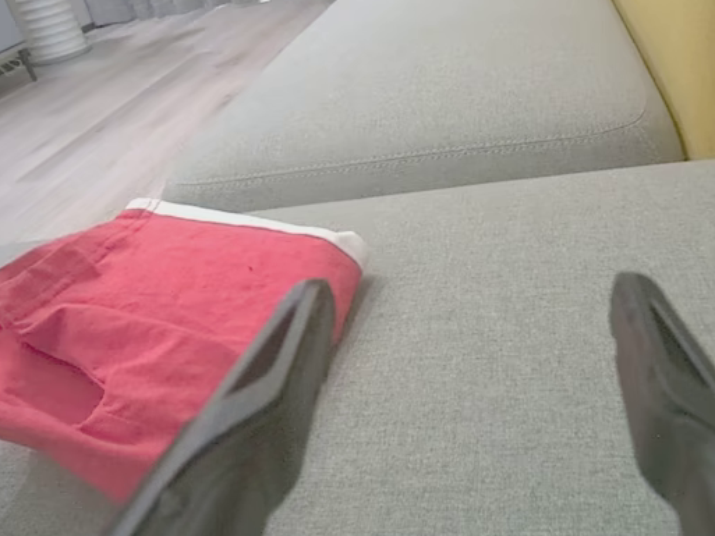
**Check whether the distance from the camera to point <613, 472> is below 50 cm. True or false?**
true

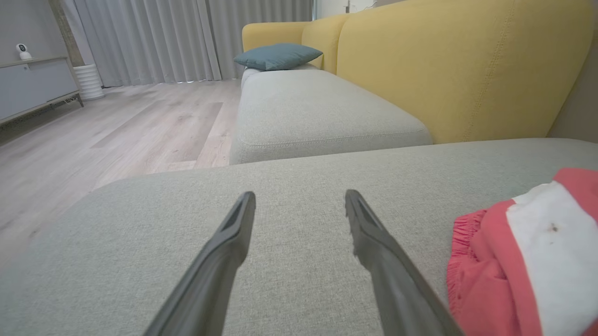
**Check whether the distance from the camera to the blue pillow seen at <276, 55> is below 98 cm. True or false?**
false

